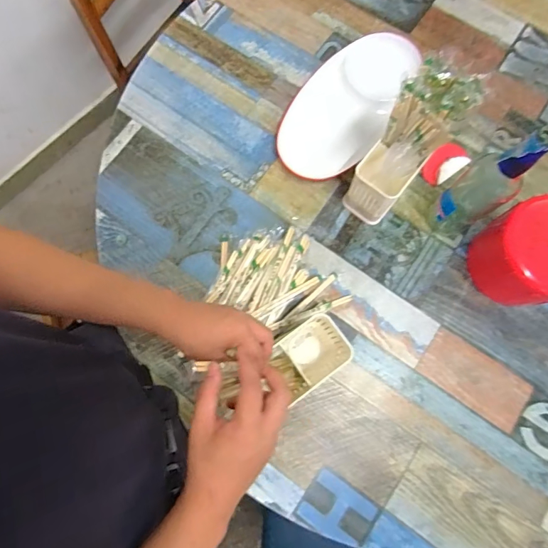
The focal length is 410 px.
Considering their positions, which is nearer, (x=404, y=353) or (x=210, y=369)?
(x=210, y=369)

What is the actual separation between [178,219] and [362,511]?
0.55 meters

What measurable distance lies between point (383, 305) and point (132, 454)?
0.44 metres

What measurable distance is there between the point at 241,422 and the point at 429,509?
1.404 feet

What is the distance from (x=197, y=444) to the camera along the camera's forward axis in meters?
0.39

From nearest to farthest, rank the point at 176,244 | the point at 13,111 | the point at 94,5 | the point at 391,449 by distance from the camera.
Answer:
the point at 391,449 → the point at 176,244 → the point at 94,5 → the point at 13,111

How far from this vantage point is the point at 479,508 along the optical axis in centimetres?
63.5

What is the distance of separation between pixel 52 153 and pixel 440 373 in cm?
144.2

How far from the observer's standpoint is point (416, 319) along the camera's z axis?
0.69 meters

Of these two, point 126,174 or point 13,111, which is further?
point 13,111

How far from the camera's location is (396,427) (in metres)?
0.66

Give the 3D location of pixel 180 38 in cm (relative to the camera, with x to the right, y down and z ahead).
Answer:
(-18.6, -46.8, 79.5)

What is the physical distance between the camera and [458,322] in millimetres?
687

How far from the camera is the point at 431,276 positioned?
70.3 centimetres

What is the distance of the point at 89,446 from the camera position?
0.41 metres

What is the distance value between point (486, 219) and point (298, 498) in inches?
21.53

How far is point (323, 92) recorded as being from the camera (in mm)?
748

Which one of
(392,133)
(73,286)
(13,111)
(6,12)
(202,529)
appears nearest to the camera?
(202,529)

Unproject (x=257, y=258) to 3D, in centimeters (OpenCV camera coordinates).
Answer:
(-2.7, -2.7, 68.4)

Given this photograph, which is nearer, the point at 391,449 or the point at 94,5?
the point at 391,449

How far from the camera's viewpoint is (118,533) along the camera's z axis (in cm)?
37.2

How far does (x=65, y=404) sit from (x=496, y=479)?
24.09 inches

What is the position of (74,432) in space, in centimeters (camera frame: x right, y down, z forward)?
(-19.5, 15.5, 41.2)
